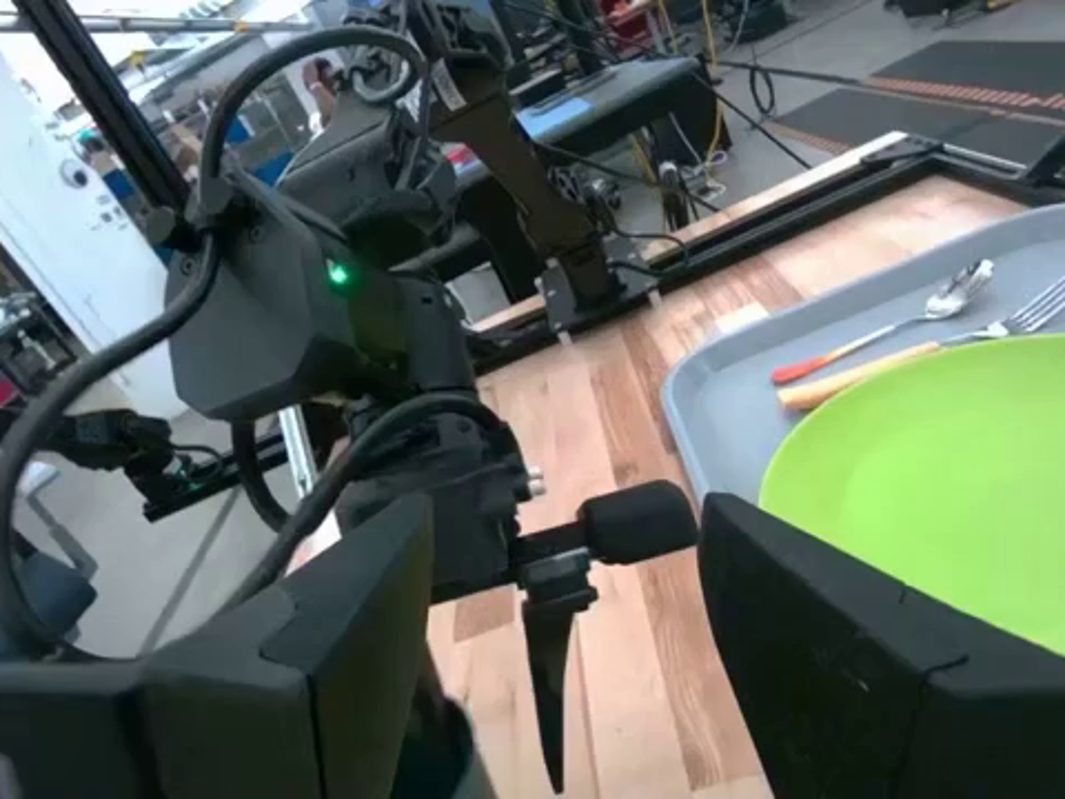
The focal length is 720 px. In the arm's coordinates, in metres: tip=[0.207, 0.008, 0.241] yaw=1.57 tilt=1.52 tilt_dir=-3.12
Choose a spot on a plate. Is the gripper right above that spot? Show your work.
Plate: at (990, 473)
Where the gripper would land: below the image
Error right in the image ~ 0.182 m
Error up in the image ~ 0.261 m
Image right, in the arm's axes = (cos(yaw), sin(yaw)) = (cos(1.57), sin(1.57)) = (0.001, 1.000)
Image up, in the arm's axes = (-sin(yaw), cos(yaw)) = (-1.000, 0.001)
Move = error right * image right + error up * image up = 0.182 * (0.001, 1.000) + 0.261 * (-1.000, 0.001) = (-0.261, 0.182) m
Target = tip + move = (0.207, 0.008) + (-0.261, 0.182) = (-0.054, 0.190) m
Length of the move = sqrt((-0.261)**2 + 0.182**2) = 0.318 m
Lined up (within 0.02 m)? 0.318 >= 0.02, so no
